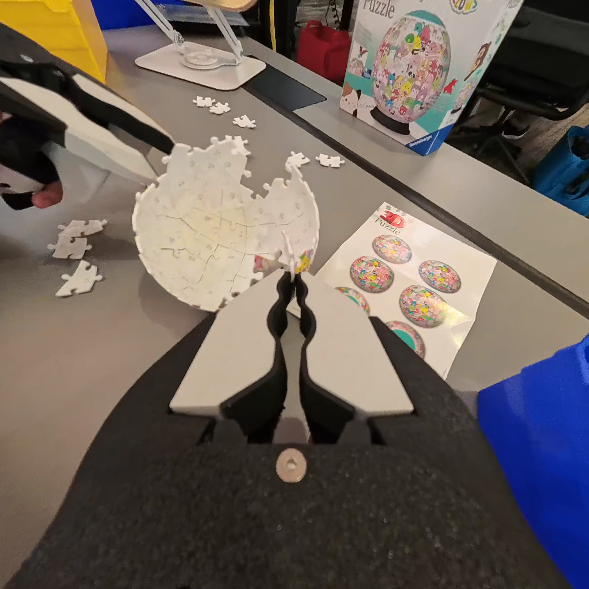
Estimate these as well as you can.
[INFO] range to pixel 379,121: 0.417 m
[INFO] camera-to-pixel 319,262 distance: 0.268 m
[INFO] distance from pixel 379,121 to pixel 220,166: 0.354 m
[INFO] greater camera distance (pixel 368,125, pixel 42,282): pixel 368,125
[INFO] pixel 220,166 depth estimate: 0.198 m
[INFO] camera depth of pixel 103,9: 0.550 m
[INFO] line length pixel 319,262 to pixel 368,125: 0.328 m
